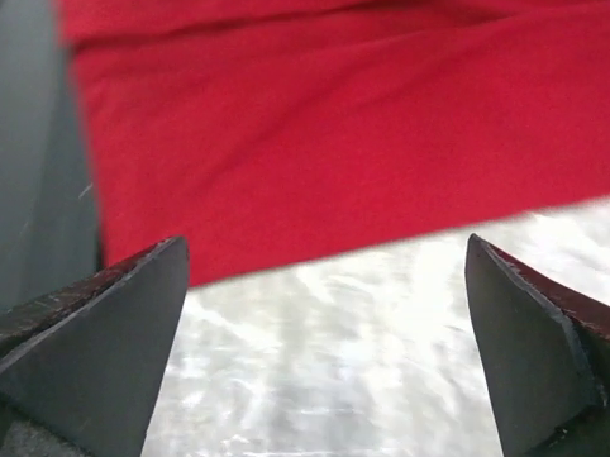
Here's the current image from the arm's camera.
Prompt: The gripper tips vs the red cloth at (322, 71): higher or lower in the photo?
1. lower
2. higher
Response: 1.

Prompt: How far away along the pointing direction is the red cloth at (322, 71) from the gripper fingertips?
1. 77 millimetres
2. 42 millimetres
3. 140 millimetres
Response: 3.

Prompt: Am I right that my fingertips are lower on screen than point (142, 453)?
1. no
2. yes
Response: 1.

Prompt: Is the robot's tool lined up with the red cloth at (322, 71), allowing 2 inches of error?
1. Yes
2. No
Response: 1.

